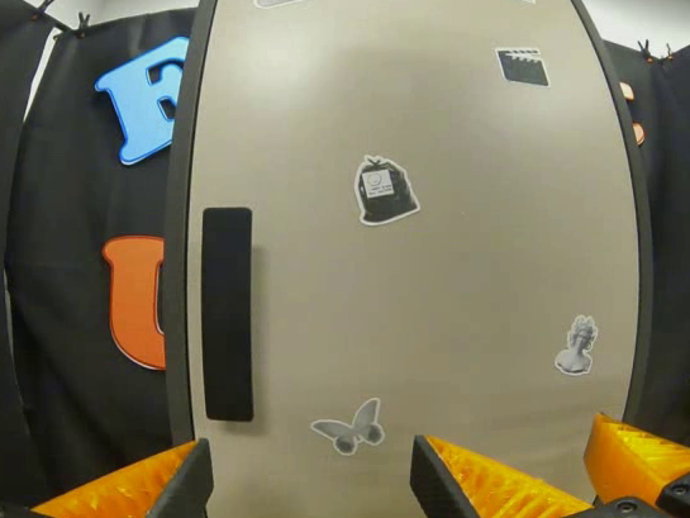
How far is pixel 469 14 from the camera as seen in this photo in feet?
0.855

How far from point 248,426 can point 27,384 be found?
0.822 metres

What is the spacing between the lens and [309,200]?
0.787ft

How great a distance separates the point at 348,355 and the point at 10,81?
102.5cm

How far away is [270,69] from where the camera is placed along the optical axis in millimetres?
246

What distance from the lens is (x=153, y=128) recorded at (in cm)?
73.5

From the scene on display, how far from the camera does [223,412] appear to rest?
8.59 inches

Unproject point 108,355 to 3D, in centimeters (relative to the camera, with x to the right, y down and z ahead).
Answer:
(-48.1, 22.2, 70.4)

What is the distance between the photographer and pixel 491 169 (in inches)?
9.89

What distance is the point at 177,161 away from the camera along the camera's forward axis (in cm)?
23.7

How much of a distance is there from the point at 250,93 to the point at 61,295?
734mm

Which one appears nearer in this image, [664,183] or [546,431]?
[546,431]

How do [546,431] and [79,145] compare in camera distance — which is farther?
[79,145]

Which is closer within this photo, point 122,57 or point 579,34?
point 579,34

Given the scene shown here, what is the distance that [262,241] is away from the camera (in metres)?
0.236

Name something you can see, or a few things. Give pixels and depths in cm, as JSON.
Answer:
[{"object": "tall beige cabinet door", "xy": [403, 275], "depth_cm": 24.1}]

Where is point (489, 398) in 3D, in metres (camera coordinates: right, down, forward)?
(0.096, 0.103, 0.241)

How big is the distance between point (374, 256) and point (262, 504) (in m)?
0.204
